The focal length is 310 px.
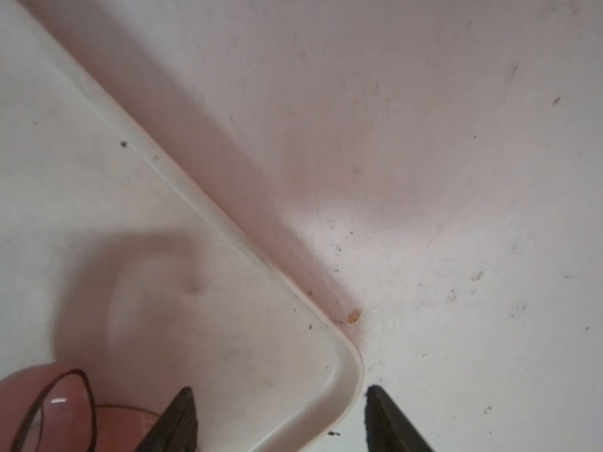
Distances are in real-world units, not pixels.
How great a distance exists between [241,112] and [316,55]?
29 mm

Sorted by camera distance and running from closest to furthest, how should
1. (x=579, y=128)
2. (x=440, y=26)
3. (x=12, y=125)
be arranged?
(x=12, y=125) → (x=440, y=26) → (x=579, y=128)

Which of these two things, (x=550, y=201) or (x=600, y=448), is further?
(x=600, y=448)

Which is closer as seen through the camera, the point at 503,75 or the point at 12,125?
the point at 12,125

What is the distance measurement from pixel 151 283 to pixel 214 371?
5.0 centimetres

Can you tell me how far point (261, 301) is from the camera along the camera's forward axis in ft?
0.41

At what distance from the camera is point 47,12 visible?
0.07m

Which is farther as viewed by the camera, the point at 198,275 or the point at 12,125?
the point at 198,275

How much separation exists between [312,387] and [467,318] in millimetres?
86

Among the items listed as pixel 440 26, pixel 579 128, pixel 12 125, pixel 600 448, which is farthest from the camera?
pixel 600 448

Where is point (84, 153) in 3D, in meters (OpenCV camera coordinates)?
(-0.065, -0.020, 0.086)

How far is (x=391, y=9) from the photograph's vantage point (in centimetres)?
10.1

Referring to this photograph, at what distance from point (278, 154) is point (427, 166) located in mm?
61

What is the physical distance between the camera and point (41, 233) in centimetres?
9.0

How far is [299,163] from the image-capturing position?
11.0 centimetres

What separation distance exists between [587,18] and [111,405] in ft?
0.76

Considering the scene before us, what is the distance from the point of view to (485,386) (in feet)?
0.63

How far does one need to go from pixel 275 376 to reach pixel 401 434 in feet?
0.26

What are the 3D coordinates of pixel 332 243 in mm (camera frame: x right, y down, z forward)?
(12, 7, 126)

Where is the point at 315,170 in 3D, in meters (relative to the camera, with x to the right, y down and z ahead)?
(0.004, -0.019, 0.112)

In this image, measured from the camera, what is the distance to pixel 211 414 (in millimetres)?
140

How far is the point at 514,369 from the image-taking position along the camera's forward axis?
0.19 m

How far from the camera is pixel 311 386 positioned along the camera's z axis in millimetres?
150
